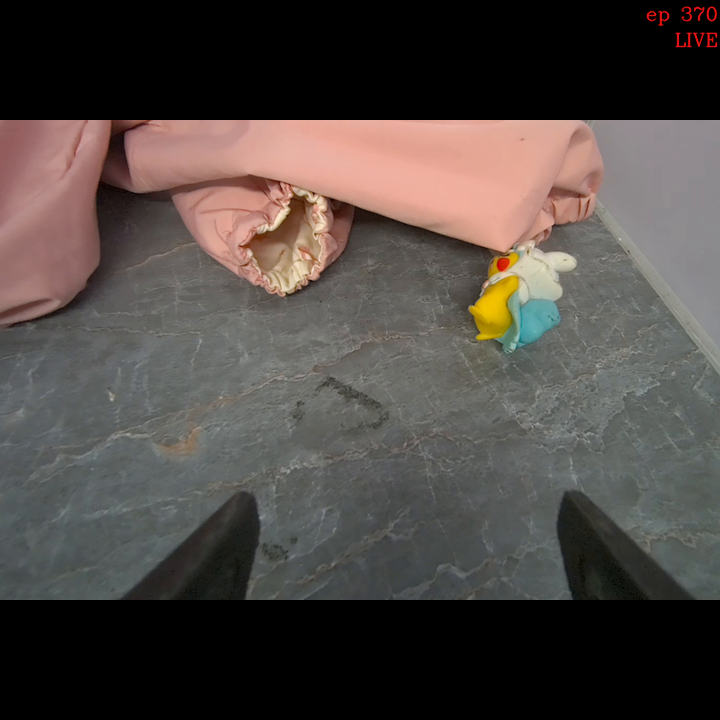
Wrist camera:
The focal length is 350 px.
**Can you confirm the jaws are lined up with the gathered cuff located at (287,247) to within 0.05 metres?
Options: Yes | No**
No

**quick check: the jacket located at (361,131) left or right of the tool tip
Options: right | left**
left

